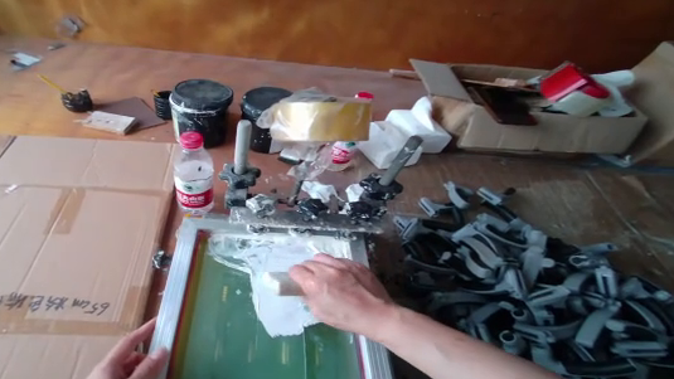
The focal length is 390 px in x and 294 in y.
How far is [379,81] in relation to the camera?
1.21 meters

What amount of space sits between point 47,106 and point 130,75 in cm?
23.8

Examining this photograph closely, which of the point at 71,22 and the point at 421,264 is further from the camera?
the point at 71,22

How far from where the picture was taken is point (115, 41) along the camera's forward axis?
1.07 meters

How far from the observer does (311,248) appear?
542mm

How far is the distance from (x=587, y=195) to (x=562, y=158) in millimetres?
131

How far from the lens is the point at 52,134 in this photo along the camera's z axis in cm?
73.7

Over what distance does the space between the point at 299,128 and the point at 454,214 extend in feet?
1.63

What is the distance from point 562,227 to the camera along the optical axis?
0.89 meters

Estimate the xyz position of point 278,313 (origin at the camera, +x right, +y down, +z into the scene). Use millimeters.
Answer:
(-70, 194, 455)

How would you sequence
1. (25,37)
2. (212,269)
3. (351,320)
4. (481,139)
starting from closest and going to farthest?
(351,320) < (212,269) < (481,139) < (25,37)

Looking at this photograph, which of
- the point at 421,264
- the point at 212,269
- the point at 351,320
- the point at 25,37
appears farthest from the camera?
the point at 25,37

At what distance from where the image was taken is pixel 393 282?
1.993ft

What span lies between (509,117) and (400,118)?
230 millimetres

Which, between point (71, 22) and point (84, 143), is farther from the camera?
point (71, 22)

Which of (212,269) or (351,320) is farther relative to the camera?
(212,269)

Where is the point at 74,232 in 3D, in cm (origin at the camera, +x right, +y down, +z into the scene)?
(-41.9, 9.2, 56.0)

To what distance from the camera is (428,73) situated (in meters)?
0.90

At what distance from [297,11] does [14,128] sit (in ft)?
2.69

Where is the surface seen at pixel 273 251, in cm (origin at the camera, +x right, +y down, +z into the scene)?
(-8.7, 11.1, 52.3)

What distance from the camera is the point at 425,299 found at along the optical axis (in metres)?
0.62

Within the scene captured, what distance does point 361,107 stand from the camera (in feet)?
1.35

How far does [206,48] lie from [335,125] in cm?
96.0
